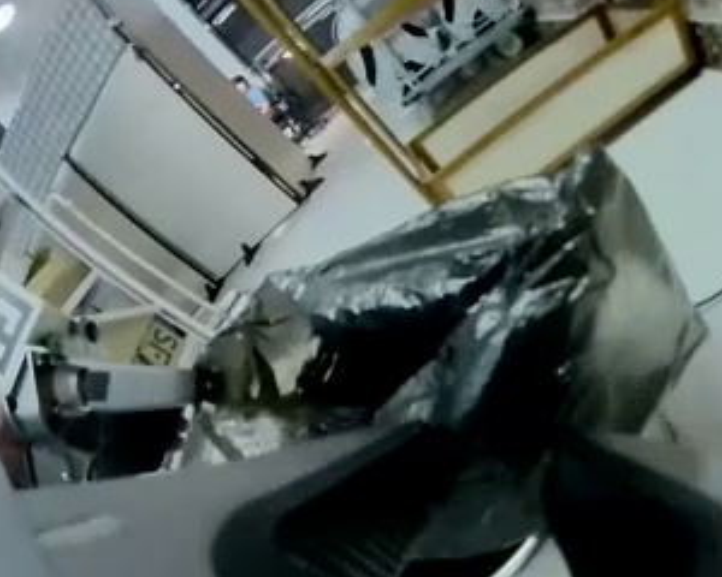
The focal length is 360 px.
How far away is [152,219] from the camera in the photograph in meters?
2.363

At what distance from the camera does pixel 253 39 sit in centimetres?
448.6

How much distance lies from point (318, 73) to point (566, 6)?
0.947 m

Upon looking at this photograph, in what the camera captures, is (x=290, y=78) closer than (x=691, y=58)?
No

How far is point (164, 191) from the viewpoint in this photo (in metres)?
2.225

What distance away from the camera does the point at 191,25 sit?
4.452 m

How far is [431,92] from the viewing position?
4.538 ft

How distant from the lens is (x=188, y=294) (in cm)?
152.6

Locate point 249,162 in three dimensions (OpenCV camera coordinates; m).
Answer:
(-0.660, -0.697, 2.072)

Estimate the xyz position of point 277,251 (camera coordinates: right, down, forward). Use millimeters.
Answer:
(-440, -191, 1986)

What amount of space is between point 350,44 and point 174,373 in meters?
0.506

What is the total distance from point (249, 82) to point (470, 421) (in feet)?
17.490

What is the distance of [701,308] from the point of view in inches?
12.24

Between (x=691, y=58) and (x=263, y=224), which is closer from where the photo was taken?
(x=691, y=58)

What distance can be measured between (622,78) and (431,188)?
43.5cm

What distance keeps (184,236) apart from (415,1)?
7.616ft

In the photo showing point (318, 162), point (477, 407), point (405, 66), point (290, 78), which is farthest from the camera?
point (290, 78)

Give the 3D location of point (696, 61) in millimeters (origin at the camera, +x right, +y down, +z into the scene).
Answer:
(670, -489, 453)

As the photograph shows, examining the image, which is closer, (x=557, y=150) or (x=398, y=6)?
(x=398, y=6)

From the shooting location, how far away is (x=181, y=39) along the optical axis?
2099mm

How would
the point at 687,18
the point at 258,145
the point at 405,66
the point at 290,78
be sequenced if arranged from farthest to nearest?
the point at 290,78
the point at 258,145
the point at 405,66
the point at 687,18

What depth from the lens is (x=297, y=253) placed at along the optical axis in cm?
169.7

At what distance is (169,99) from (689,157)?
230.3 centimetres
